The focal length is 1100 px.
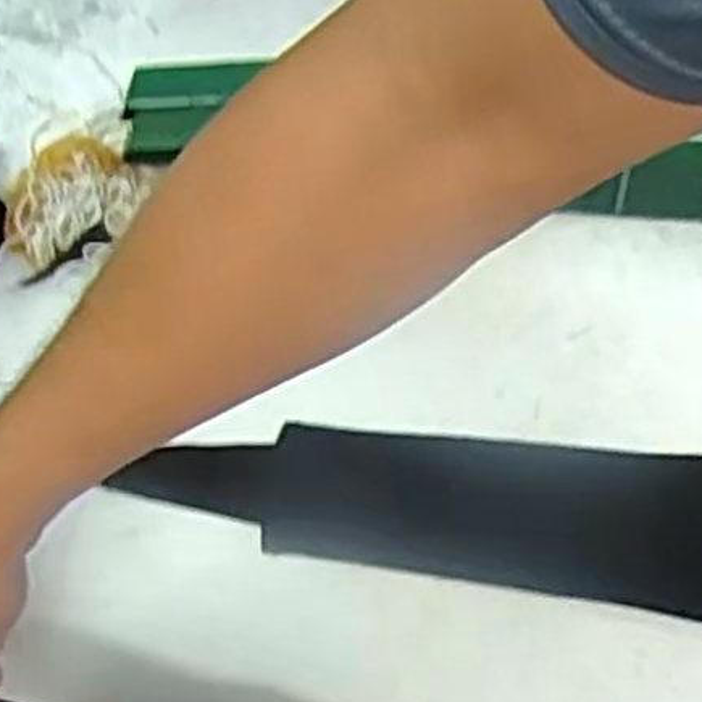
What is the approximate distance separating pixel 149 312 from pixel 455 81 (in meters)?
0.133

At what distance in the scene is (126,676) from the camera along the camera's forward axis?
0.584 meters

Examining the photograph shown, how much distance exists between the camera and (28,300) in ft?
2.272

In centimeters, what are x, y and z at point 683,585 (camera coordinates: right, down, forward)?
(18.2, 12.8, 59.7)

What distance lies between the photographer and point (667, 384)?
2.144 ft

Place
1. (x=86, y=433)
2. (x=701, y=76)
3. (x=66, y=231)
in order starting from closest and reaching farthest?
(x=701, y=76)
(x=86, y=433)
(x=66, y=231)

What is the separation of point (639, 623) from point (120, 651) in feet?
0.918

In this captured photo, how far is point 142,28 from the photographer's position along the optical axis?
792 millimetres

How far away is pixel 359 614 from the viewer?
606 mm

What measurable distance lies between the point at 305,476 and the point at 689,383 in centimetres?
23.6

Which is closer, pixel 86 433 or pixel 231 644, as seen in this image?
pixel 86 433

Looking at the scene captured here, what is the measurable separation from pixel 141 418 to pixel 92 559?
0.237 m

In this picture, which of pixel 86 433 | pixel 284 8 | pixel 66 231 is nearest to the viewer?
pixel 86 433

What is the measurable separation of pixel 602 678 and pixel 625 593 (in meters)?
0.048

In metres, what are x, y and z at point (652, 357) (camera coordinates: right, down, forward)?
(0.184, 0.004, 0.664)

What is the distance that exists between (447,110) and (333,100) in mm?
33

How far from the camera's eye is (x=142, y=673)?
585 mm

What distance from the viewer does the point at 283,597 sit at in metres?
0.609

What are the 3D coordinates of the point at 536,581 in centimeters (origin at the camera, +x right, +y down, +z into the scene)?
(10.3, 12.8, 60.7)

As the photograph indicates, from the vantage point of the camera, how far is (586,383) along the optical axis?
65.4 cm

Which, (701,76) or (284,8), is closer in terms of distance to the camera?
(701,76)

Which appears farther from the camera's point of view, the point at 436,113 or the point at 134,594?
the point at 134,594

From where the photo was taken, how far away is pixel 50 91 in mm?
768
